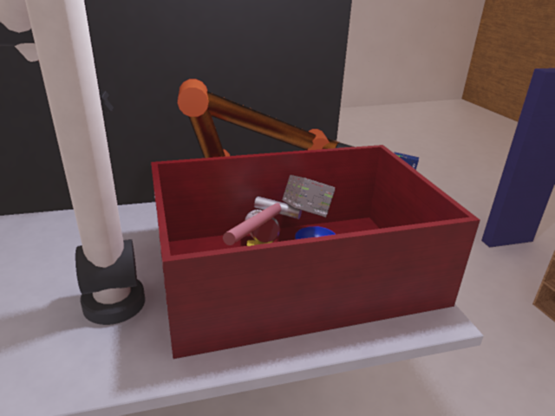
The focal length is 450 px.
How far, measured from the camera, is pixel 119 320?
89.4 centimetres

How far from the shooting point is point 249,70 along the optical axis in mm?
1392

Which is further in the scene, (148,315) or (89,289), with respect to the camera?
(148,315)

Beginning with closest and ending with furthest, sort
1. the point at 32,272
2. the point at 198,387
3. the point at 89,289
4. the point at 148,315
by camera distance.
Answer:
the point at 198,387
the point at 89,289
the point at 148,315
the point at 32,272

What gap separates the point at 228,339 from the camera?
0.84 metres

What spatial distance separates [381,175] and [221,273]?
0.61 m

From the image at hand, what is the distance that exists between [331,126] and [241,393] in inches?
39.58

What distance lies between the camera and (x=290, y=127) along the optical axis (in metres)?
1.33

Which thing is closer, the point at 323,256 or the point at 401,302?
the point at 323,256

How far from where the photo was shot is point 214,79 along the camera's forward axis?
1377mm

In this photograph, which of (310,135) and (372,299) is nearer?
(372,299)

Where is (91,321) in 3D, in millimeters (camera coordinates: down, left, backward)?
(226, 369, -896)

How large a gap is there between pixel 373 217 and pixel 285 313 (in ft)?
1.72

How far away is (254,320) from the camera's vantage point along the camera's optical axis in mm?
837

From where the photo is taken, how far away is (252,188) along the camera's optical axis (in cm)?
114.6

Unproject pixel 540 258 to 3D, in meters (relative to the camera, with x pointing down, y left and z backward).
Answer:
(0.275, -1.426, -2.450)

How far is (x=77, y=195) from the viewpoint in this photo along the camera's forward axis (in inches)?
29.97

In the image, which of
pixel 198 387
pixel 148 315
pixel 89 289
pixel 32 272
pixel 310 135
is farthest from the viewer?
pixel 310 135

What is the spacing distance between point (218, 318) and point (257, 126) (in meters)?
0.62

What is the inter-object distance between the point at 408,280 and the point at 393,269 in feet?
0.18

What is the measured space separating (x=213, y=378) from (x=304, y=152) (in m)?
0.59

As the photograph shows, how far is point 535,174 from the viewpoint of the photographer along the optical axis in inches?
92.09

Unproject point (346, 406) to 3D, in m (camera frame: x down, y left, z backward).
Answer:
(0.703, -0.244, -1.598)
